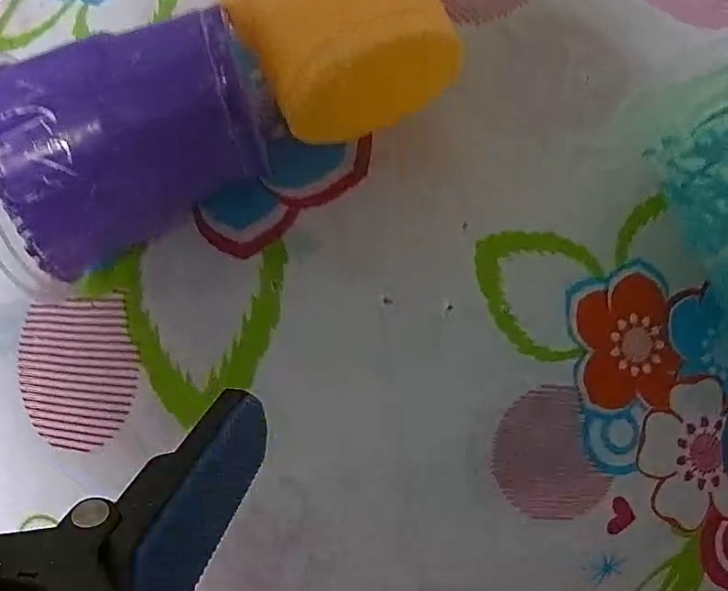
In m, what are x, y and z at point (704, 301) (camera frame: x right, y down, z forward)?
(0.098, 0.004, 0.142)

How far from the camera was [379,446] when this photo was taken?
0.152 m

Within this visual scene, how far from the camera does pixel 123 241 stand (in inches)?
5.98

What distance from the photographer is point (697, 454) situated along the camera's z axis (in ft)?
0.437

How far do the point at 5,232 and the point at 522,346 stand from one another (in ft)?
0.474

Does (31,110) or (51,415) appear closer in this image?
(31,110)

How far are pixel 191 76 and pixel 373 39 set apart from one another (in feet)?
0.154

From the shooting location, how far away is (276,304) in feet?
0.546

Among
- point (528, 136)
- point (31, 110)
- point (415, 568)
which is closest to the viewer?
point (31, 110)

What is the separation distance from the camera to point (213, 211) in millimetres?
177

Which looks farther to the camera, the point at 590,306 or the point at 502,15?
the point at 502,15

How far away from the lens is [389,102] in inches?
6.10

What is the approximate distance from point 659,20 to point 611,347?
0.121m

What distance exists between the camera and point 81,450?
0.552 feet

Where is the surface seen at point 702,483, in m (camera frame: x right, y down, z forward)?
(0.091, 0.056, 0.131)

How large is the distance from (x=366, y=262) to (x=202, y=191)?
2.03 inches

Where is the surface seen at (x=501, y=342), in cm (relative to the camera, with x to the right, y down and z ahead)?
(3.7, 1.3, 15.2)

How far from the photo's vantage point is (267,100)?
0.141m

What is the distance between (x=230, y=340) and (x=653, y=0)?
189 millimetres

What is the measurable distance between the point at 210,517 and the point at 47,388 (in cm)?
11.7

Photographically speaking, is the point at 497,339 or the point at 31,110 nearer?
the point at 31,110

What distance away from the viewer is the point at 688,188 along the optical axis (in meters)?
0.112

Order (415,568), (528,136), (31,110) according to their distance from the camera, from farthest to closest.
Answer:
(528,136), (415,568), (31,110)
